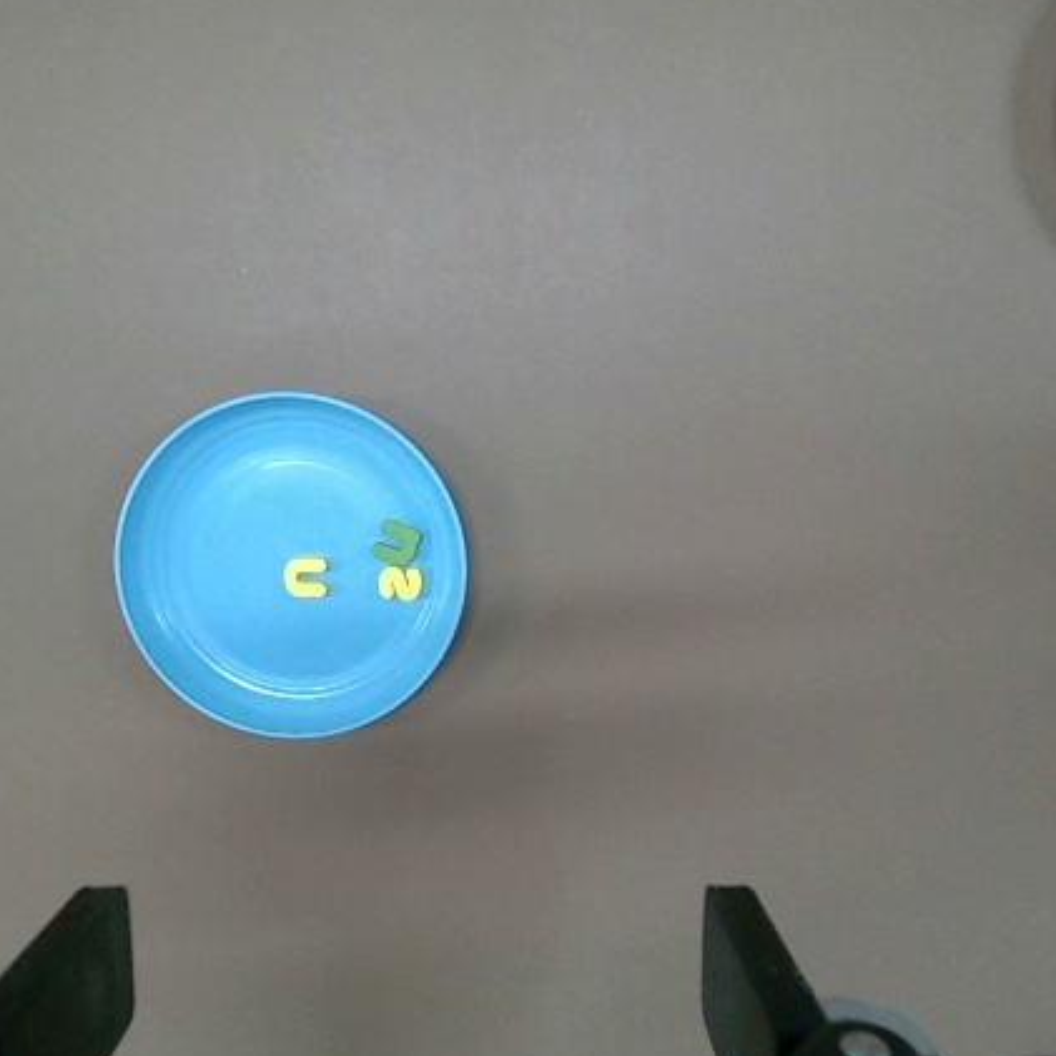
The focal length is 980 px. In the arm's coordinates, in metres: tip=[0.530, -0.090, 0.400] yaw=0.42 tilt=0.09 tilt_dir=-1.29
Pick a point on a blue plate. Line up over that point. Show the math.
Blue plate: at (227, 505)
Going straight down, the gripper lands at: (472, 520)
Error right in the picture ≈ -0.141 m
Error up in the picture ≈ 0.014 m
Picture right, in the arm's axes = (cos(yaw), sin(yaw)) = (cos(0.42), sin(0.42)) = (0.913, 0.408)
Picture up, in the arm's axes = (-sin(yaw), cos(yaw)) = (-0.408, 0.913)
Move = error right × picture right + error up × picture up = -0.141 × (0.913, 0.408) + 0.014 × (-0.408, 0.913) = (-0.134, -0.045) m
Target = tip + move = (0.530, -0.090) + (-0.134, -0.045) = (0.396, -0.135) m
Length of the move = √((-0.134)² + (-0.045)²) = 0.141 m
Lined up to begin with (within 0.02 m)? 0.141 ≥ 0.02, so no
